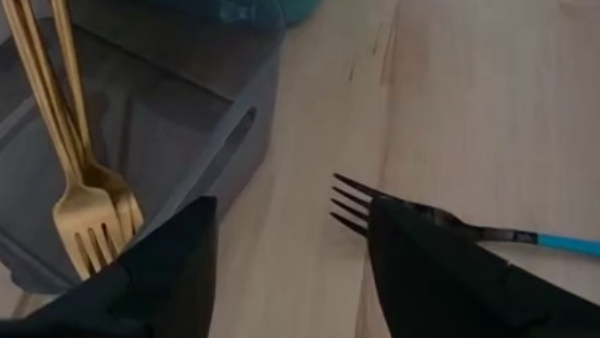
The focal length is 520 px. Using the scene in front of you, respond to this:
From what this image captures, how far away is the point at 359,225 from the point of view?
236 millimetres

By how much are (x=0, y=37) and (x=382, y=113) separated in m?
0.220

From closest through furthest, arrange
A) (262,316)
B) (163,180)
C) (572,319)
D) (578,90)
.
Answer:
1. (572,319)
2. (262,316)
3. (163,180)
4. (578,90)

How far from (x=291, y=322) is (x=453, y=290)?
0.490 feet

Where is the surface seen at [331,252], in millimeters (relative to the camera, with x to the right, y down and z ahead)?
(13, 36, 229)

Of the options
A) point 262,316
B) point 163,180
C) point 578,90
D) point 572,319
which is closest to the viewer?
point 572,319

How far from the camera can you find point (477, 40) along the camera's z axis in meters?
0.293

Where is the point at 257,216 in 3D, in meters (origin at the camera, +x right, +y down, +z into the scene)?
(-0.020, 0.021, 0.237)

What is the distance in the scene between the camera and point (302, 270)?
0.225m

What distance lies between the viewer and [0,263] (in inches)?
8.78

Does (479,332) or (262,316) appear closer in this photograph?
(479,332)

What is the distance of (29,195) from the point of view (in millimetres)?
237

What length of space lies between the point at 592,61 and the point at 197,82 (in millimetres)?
213

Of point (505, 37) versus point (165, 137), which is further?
point (505, 37)

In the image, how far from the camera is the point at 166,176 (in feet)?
0.803

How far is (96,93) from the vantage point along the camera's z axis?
0.267 m

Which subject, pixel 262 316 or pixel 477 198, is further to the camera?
pixel 477 198

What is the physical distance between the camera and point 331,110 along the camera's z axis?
26.7 centimetres

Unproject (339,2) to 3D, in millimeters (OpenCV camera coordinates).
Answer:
(23, -99, 305)

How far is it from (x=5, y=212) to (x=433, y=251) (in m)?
0.219

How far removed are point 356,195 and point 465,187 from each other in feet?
0.166

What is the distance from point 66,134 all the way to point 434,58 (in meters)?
0.194

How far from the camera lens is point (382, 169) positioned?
0.251 m
